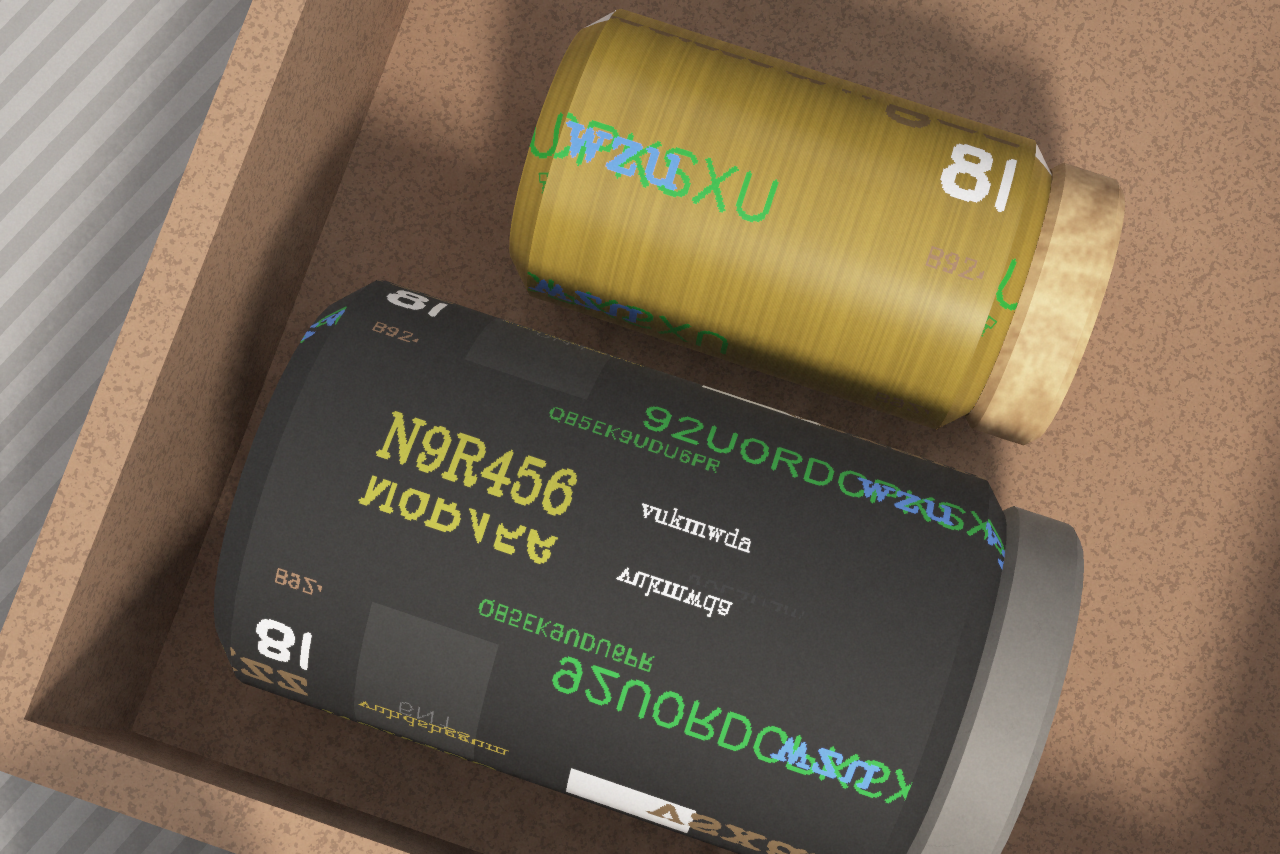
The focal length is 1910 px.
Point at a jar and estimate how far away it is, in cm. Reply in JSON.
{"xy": [643, 588], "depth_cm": 33.0}
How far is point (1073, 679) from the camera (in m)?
0.409
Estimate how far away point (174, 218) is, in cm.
35.3
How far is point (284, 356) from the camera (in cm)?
42.2
